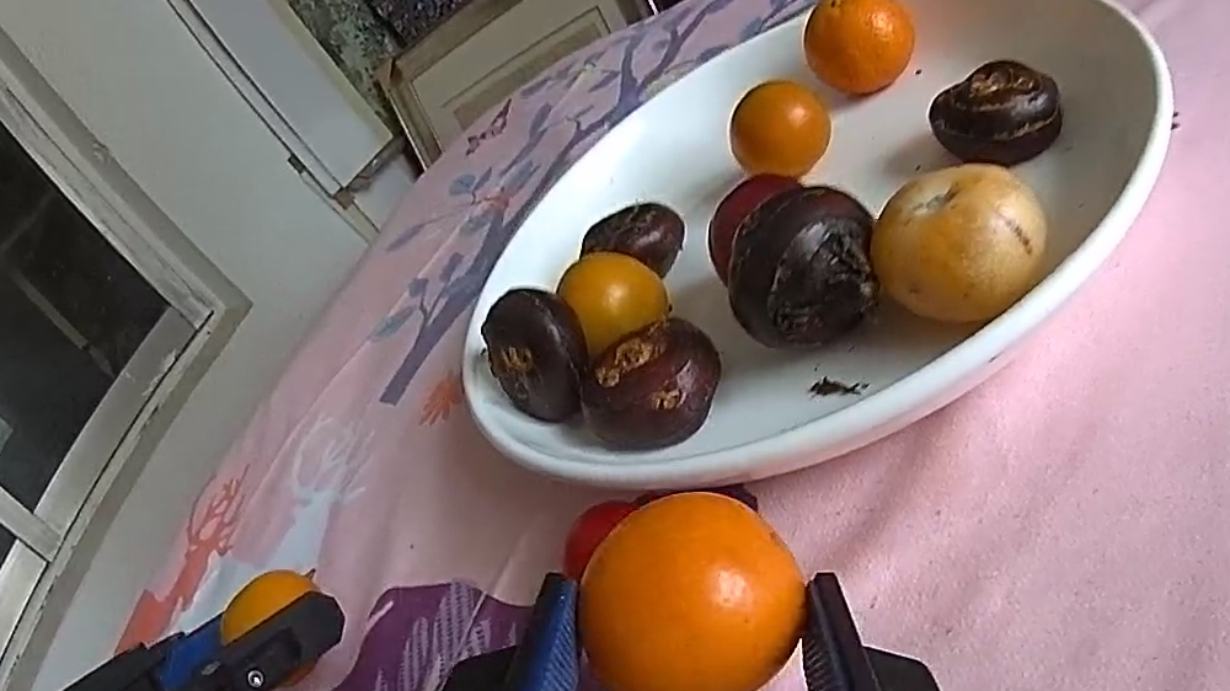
Question: How wide is the dark purple fruit near column 801, row 268 from the gripper's point of view?
Answer: 3.5 cm

